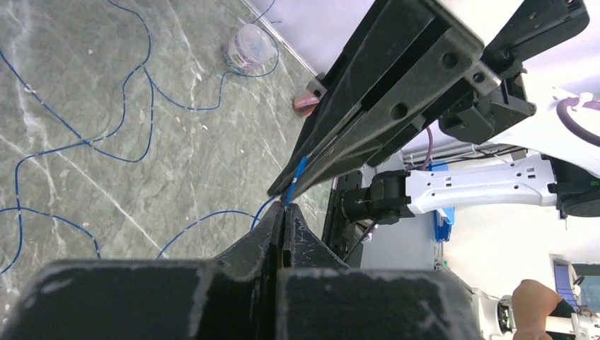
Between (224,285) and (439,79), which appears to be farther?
(439,79)

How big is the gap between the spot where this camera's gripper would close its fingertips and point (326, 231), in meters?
0.438

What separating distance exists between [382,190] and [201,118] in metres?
0.318

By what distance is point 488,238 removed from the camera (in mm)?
2164

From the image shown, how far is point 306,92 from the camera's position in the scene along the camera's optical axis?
0.616 m

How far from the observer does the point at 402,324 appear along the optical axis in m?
0.030

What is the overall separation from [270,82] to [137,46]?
0.737 feet

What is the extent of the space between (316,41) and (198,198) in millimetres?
418

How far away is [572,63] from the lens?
556 millimetres

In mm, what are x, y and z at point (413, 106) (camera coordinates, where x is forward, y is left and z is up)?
(158, -59, 34)

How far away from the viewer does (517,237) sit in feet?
6.846

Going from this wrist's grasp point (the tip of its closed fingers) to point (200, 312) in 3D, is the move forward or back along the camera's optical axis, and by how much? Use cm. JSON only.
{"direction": "back", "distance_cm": 11.7}

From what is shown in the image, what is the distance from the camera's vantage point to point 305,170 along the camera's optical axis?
16.5 centimetres

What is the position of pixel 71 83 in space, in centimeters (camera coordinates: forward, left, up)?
(32.1, 24.2, 9.3)

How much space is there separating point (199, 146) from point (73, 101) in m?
0.148

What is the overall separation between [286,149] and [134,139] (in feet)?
0.825

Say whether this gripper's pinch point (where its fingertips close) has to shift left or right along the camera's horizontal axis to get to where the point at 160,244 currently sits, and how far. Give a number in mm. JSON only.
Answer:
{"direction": "left", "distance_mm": 155}

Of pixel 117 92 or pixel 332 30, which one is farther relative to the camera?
pixel 332 30

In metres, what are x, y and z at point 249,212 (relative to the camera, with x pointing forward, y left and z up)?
(0.456, 0.074, -0.061)

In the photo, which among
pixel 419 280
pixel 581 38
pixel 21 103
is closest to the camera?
pixel 419 280

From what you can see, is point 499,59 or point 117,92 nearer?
point 499,59

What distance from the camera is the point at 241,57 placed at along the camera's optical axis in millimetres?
458

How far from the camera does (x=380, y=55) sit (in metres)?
0.156

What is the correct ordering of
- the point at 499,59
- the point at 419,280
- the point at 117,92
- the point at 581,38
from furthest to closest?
the point at 581,38 → the point at 117,92 → the point at 499,59 → the point at 419,280

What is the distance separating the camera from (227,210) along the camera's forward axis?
0.428 metres

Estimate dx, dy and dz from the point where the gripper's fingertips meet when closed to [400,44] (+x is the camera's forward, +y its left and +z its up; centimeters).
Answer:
(0.2, -5.7, 8.0)
